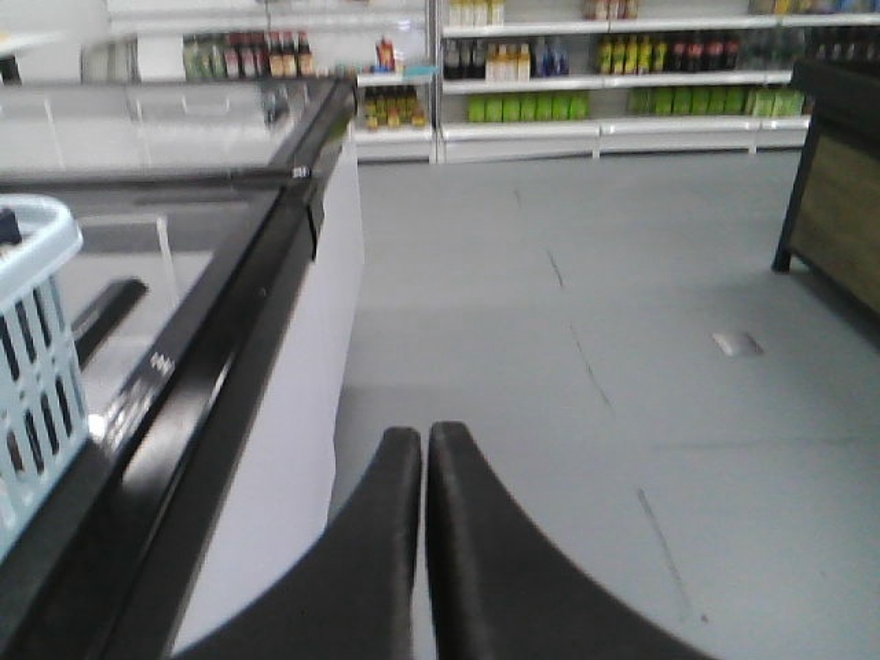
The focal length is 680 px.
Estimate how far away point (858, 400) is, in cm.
180.5
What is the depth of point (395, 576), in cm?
7.2
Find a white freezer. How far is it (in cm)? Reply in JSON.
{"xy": [296, 399], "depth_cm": 84.3}
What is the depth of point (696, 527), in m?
1.43
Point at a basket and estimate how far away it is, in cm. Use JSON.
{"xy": [35, 344], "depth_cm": 35.5}
